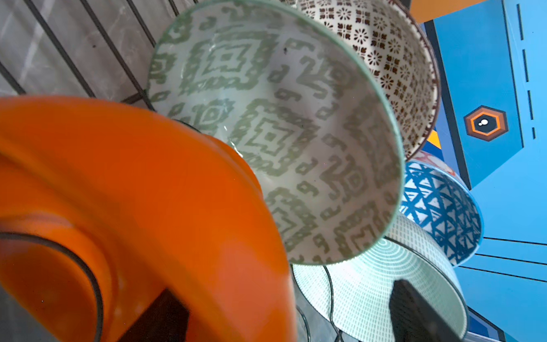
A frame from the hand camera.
Q: Of the point at (60, 49) and the point at (366, 302), which lies nearer to the camera?
A) the point at (366, 302)
B) the point at (60, 49)
A: B
Q: What depth does the camera see the point at (459, 234) at?
A) 0.35 m
B) 0.22 m
A: B
Q: How far from the camera would you say the point at (161, 93) is?
A) 0.06 m
B) 0.13 m
A: B
Q: I need to know which of the point at (41, 299) and the point at (397, 106) is farther from the camera.
A) the point at (41, 299)
B) the point at (397, 106)
A: B
Q: Let me know the depth of the point at (406, 59).
A) 0.07 m
B) 0.14 m
A: B
